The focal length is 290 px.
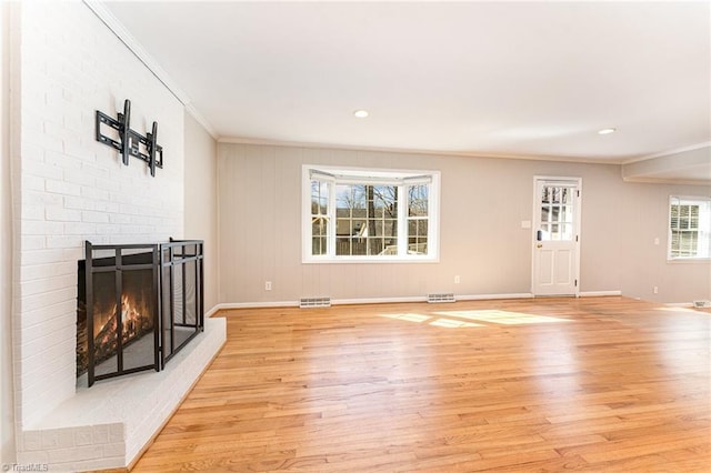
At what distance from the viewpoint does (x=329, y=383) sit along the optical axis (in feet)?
7.01

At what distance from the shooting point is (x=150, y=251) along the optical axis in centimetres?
189

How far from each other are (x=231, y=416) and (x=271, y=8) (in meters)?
2.36

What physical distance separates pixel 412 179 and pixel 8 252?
14.0 feet

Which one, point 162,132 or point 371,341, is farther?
point 371,341

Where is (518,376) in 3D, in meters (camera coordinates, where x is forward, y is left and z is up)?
(2.26, -1.25, -1.08)

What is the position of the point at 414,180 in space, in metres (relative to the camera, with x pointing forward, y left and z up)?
(4.66, -0.94, 0.89)

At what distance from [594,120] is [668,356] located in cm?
247

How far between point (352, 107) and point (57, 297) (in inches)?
104

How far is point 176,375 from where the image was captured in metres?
1.82

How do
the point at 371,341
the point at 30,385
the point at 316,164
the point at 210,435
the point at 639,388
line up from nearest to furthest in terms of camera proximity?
the point at 30,385, the point at 210,435, the point at 639,388, the point at 371,341, the point at 316,164

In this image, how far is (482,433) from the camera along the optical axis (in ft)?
5.28

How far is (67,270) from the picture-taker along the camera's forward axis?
1.47 meters

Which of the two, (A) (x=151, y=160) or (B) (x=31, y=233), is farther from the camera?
(A) (x=151, y=160)

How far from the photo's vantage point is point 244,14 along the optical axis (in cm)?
170

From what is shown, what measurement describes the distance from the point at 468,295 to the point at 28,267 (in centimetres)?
487

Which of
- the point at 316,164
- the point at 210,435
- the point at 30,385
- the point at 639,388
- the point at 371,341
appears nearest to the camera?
the point at 30,385

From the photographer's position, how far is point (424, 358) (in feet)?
8.47

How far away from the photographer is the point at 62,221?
1444mm

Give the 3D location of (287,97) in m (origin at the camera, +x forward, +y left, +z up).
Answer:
(2.76, 0.64, 1.30)

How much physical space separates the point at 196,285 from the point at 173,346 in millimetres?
621

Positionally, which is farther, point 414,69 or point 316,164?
point 316,164

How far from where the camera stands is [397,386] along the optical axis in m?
2.09
